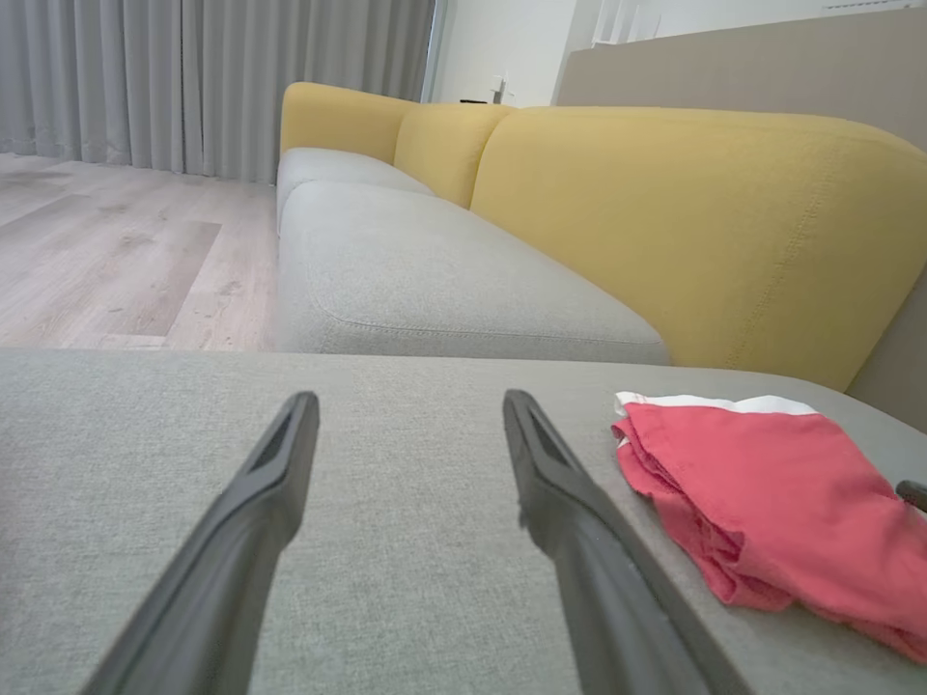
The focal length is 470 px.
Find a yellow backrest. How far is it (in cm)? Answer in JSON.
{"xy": [748, 220], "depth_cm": 65.2}
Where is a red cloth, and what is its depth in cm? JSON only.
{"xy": [787, 517], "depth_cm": 22.2}
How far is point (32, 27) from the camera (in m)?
2.584
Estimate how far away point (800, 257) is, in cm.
61.3
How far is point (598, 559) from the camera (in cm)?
6.9
